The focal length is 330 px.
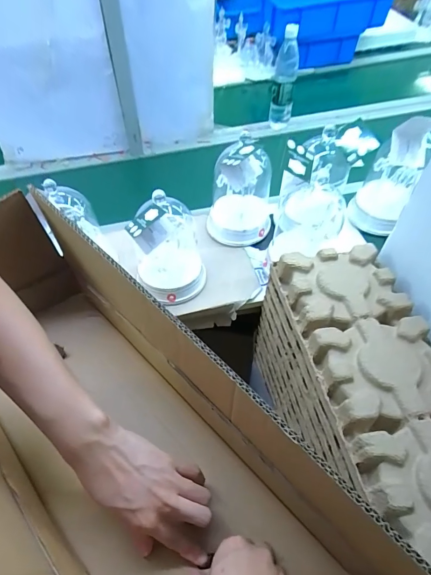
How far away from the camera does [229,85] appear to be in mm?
1521

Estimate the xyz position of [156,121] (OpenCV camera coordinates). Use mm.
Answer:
(-211, -507, 1319)

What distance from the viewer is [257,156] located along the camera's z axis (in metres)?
0.80

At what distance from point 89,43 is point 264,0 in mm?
1050

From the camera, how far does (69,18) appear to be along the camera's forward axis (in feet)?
3.14

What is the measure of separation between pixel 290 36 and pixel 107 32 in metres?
0.49

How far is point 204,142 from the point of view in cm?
121.0

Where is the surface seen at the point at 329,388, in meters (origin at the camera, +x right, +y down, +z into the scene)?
(0.166, 0.159, 0.477)

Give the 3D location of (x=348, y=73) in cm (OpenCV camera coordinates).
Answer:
(50.0, -75.2, 162.2)

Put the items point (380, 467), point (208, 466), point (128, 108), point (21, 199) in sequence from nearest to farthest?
point (208, 466), point (380, 467), point (21, 199), point (128, 108)

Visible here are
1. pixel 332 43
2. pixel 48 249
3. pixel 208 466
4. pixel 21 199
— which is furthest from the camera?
pixel 332 43

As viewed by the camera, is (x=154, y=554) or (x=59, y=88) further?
(x=59, y=88)

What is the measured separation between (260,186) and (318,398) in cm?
55.3

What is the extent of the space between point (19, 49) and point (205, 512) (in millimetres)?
1188

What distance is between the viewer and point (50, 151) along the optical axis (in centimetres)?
114.4

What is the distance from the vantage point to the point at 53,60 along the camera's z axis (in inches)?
40.00

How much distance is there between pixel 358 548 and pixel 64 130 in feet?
4.05

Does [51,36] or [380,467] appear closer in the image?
[380,467]

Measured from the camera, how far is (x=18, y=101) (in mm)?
1076

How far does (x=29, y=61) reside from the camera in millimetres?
1026

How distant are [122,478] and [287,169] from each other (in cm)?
59.5

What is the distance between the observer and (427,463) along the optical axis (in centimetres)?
38.6

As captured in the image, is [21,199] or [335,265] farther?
[335,265]
